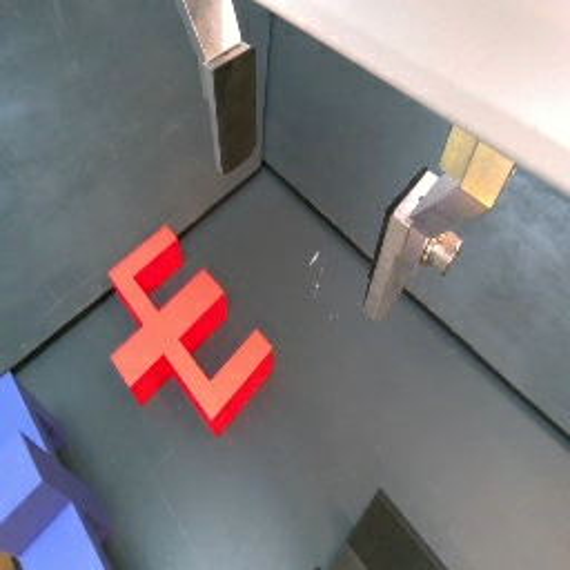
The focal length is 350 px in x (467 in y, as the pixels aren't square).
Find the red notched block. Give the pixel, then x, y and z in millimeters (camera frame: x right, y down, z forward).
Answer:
(185, 335), at (-81, 31, 305)

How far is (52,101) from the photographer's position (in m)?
0.286

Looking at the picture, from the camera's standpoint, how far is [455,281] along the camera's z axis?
0.328 metres

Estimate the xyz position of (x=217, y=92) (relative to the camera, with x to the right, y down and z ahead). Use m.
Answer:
(-0.023, -0.056, 0.133)

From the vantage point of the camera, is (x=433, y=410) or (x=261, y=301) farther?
(x=261, y=301)

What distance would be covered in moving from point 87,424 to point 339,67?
328 millimetres

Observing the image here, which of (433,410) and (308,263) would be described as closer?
(433,410)

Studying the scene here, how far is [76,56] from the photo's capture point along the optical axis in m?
0.287

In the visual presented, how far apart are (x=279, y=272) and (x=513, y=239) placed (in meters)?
0.209

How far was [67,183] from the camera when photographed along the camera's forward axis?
1.038 ft

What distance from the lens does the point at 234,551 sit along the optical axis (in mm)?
252

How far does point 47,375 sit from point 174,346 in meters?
0.126

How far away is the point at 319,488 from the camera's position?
272 mm

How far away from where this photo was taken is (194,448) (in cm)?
28.6

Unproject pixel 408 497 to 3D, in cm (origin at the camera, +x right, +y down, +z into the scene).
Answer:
(10.1, 12.3, 26.9)

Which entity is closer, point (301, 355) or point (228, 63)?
point (228, 63)

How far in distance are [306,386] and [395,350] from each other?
90 mm

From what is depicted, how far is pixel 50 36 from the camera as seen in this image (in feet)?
0.884
